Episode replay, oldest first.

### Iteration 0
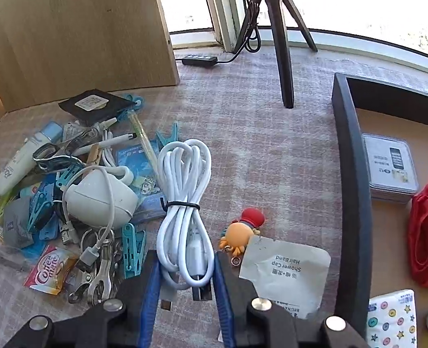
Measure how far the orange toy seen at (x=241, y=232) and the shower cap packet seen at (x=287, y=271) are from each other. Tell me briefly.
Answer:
Looks like 54 mm.

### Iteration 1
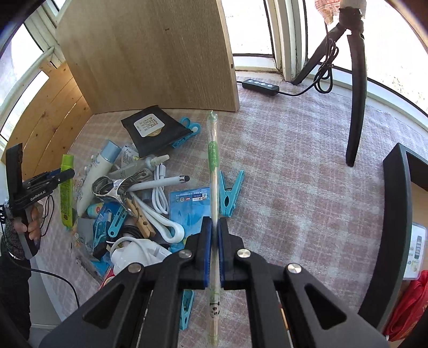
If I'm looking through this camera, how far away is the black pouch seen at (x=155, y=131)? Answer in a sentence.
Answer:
The camera is 225 mm from the black pouch seen at (x=155, y=131).
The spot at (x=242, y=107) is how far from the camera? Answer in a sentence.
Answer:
The depth is 242 mm.
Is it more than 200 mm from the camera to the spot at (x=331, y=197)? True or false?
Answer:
False
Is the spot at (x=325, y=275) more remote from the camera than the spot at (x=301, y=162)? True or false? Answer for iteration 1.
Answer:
False
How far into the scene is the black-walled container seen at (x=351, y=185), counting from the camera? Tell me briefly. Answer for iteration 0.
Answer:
Depth: 208 mm.

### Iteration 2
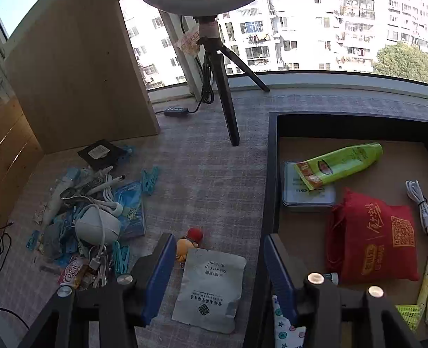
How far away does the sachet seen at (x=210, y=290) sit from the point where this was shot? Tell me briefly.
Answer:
Maybe 218 mm.

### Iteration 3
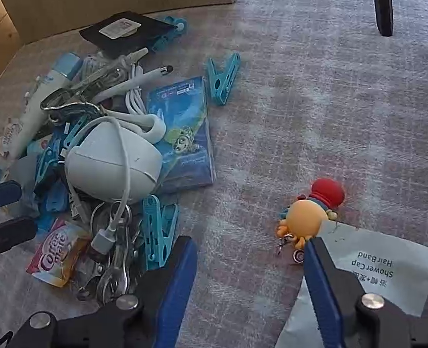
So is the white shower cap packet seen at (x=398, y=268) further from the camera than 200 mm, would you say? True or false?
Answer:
False
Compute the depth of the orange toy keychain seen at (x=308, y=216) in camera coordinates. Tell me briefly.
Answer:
Approximately 172 mm.
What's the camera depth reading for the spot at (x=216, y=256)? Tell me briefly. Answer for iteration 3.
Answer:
Somewhere near 200 mm.
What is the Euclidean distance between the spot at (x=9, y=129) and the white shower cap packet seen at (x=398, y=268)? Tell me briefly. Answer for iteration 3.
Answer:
roughly 509 mm
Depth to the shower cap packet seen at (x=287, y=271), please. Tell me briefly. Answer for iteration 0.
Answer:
Maybe 195 mm.
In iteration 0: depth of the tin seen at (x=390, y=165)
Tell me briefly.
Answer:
Around 215 mm.
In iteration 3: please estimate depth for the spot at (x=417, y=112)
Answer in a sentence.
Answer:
I'd estimate 188 mm.
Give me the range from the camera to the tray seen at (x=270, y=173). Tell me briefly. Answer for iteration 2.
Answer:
Roughly 253 mm from the viewpoint.
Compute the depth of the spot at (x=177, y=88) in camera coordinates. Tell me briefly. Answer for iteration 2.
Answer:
531 mm, roughly.
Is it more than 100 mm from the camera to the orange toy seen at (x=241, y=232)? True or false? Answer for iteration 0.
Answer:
True
